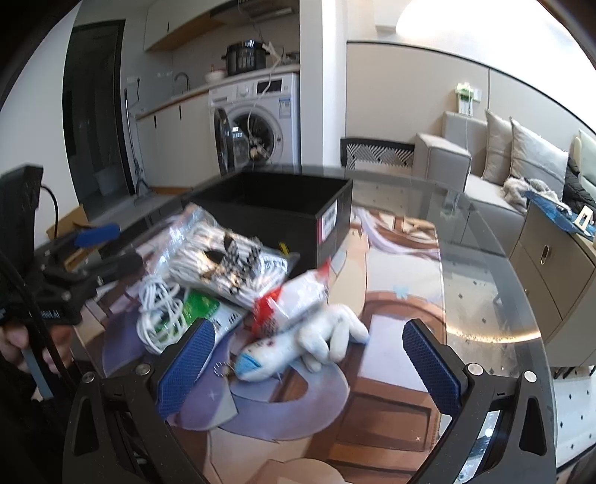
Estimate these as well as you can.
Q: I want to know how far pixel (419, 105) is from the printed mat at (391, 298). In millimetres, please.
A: Around 1595 mm.
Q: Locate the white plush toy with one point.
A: (298, 346)
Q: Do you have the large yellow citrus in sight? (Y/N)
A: N
